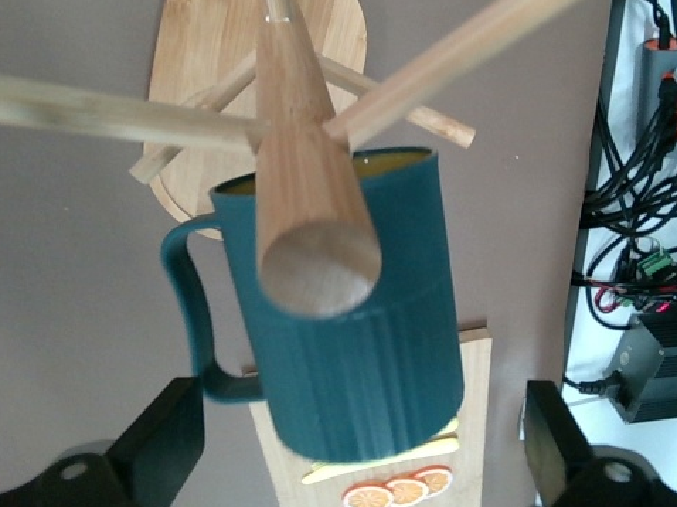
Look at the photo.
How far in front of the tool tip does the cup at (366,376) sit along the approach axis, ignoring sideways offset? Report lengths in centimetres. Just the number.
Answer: 0.8
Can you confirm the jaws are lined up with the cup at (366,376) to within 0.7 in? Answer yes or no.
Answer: yes
